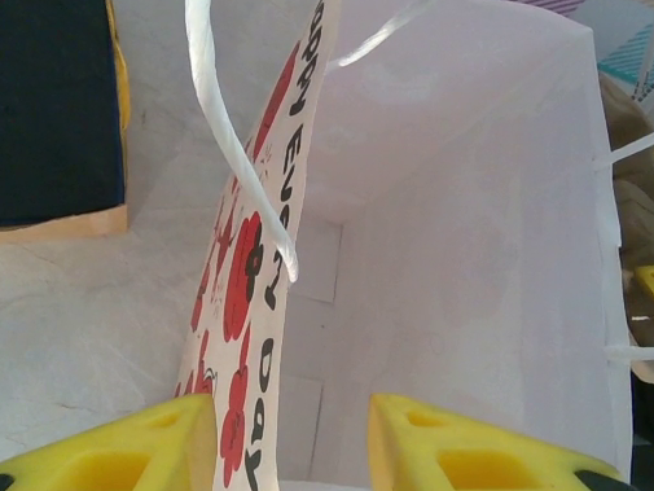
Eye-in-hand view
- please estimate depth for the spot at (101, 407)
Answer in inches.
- 13.4 inches
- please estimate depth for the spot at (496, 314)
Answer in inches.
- 9.1 inches
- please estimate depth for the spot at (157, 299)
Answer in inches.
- 14.8 inches
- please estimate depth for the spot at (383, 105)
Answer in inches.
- 11.1 inches
